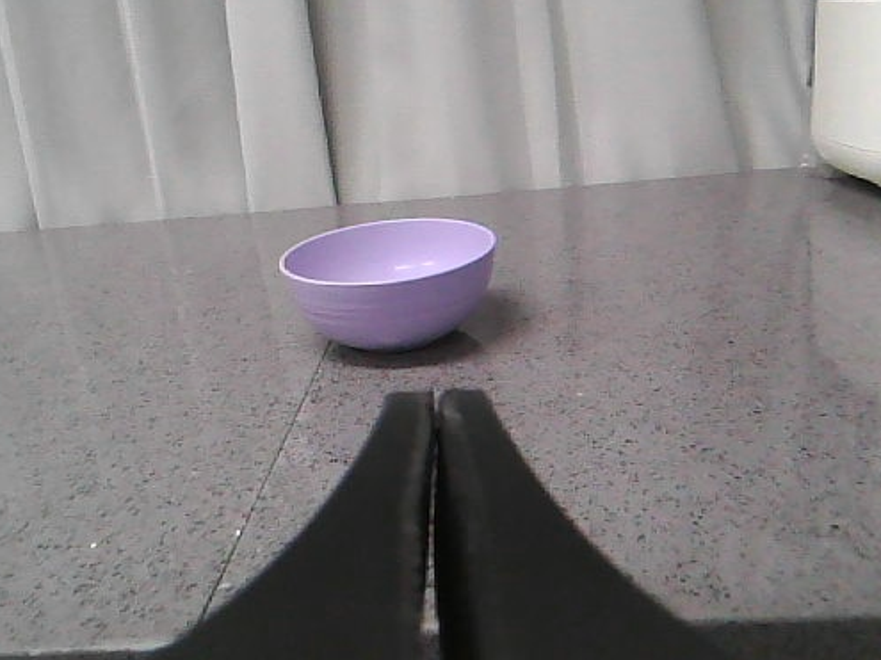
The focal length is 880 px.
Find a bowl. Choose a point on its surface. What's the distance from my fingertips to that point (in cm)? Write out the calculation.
Where the fingertips would meet: pixel (436, 455), depth ≈ 12.0 cm
Bowl: pixel (390, 285), depth ≈ 48.0 cm
Forward = object depth - fingertip depth = 48.0 - 12.0 = 36.0 cm
Right of the fingertips ≈ -2.5 cm
Down from the fingertips ≈ -0.3 cm
Straight-line distance = sqrt(forward^2 + right^2 + down^2) = sqrt(36.0^2 + (-2.5)^2 + (-0.3)^2) = 36.1 cm
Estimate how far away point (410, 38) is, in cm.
89.6
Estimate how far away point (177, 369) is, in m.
0.54
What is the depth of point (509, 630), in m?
0.07
